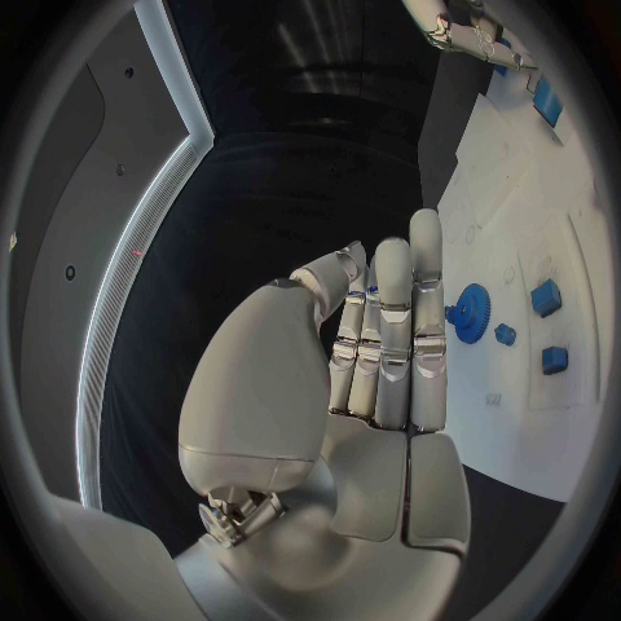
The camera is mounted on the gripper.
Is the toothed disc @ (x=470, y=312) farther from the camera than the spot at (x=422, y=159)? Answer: no
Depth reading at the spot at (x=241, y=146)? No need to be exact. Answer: 114 centimeters, roughly.
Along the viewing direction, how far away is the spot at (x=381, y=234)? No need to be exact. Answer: 78 centimeters, roughly.
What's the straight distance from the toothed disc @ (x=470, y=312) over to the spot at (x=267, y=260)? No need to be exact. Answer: roughly 80 centimeters
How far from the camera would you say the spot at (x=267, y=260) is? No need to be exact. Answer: The camera is 82 centimeters from the spot at (x=267, y=260).
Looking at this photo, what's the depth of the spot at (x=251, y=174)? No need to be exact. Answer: I'd say 101 centimeters.
